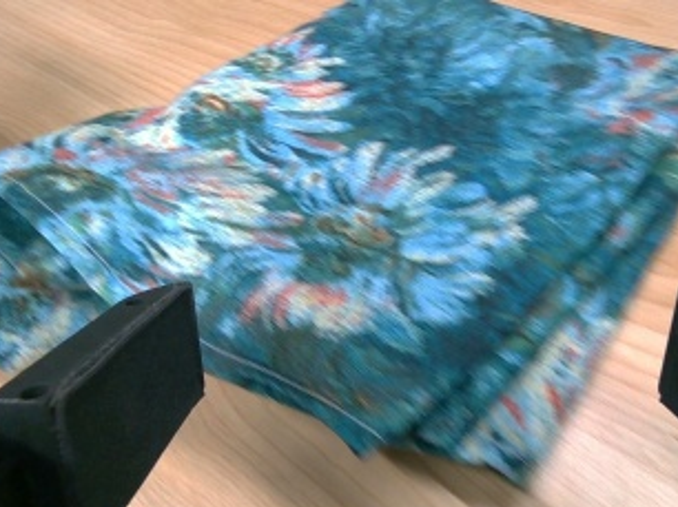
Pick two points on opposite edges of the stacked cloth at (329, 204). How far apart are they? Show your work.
Actual span ≈ 22.6 cm
Edge pixels: (37, 138), (644, 277)
Span in the image = √((644 − 37)² + (277 − 138)²) = 623 px
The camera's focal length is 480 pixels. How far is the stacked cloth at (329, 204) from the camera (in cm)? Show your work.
Depth = focal length × actual span / span in the image = 480 × 22.6 / 623 = 17.4 cm
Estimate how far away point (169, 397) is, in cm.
7.5
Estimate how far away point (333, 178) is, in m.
0.187
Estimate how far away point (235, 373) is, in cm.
12.8
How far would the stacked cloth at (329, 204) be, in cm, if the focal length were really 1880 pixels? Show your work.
Depth = focal length × actual span / span in the image = 1880 × 22.6 / 623 = 68.2 cm
